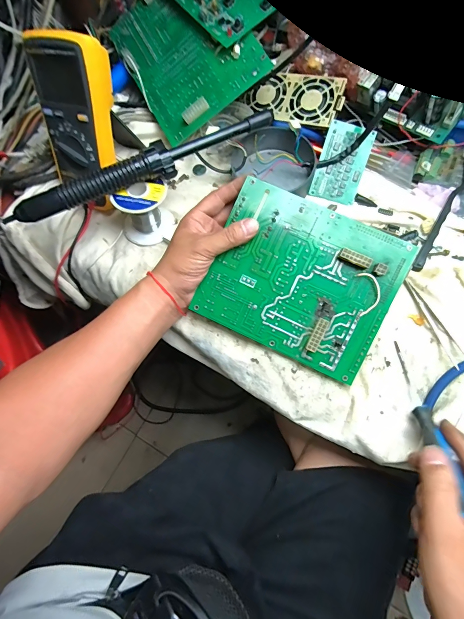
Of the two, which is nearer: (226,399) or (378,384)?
(378,384)

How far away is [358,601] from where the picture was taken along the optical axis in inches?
13.21

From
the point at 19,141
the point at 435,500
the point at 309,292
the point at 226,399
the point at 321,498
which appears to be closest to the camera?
the point at 435,500

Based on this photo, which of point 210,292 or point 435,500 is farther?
point 210,292

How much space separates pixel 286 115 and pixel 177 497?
0.51 metres

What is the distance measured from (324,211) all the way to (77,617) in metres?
0.44

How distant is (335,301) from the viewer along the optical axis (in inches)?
13.38

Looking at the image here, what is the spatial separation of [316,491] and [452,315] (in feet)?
0.83

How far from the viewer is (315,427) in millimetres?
368

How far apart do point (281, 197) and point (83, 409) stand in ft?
0.94

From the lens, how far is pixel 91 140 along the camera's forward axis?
0.36 m

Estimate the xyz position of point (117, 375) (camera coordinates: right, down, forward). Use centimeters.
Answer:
(-11.2, 6.4, 31.8)

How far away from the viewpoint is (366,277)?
0.33m

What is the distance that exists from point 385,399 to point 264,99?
0.41 meters

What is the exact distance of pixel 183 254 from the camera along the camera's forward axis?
333 mm

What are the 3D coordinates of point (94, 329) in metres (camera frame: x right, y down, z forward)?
(-0.136, 0.020, 0.320)

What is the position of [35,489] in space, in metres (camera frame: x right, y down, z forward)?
(-0.166, 0.151, 0.276)

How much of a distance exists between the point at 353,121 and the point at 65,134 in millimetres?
385

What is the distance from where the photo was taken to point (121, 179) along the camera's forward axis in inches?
13.68

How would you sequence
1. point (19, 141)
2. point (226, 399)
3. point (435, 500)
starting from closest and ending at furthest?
point (435, 500) < point (19, 141) < point (226, 399)

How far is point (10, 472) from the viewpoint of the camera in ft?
0.84

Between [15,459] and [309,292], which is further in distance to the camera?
[309,292]

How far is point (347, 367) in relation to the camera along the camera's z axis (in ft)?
1.12
